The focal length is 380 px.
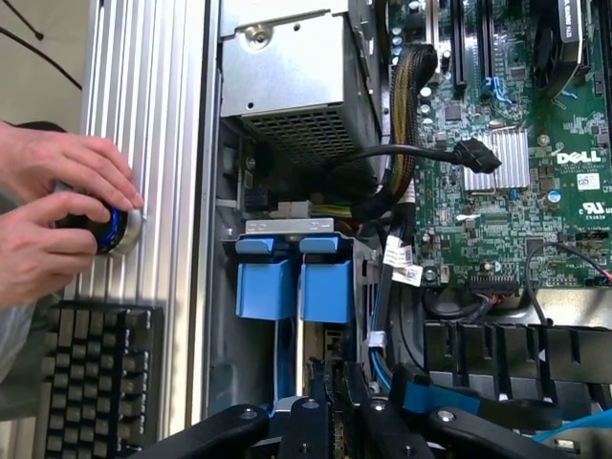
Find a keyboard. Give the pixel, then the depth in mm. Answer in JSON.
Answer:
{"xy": [97, 374], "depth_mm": 350}

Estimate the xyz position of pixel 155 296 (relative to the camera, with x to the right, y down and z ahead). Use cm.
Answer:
(-15.4, 6.5, 38.4)

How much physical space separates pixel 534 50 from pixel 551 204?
0.359ft

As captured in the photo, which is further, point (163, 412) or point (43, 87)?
point (43, 87)

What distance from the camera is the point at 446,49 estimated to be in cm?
29.9

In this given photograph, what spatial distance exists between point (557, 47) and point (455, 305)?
18.1 cm

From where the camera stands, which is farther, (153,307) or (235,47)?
(153,307)

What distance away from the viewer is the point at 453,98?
298 mm

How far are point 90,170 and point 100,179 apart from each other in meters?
0.012

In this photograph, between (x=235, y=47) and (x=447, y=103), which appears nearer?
(x=235, y=47)

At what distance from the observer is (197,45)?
40.8 cm

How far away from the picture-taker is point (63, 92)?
5.226 ft

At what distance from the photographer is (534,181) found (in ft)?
0.901

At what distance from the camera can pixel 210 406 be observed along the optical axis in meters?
0.180

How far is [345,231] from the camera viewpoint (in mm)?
261

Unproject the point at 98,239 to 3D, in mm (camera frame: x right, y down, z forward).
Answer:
(-203, 6, 367)

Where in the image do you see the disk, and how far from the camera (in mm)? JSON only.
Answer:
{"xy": [326, 292], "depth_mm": 171}

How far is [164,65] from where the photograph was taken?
1.368ft

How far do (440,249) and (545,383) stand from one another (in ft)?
0.385
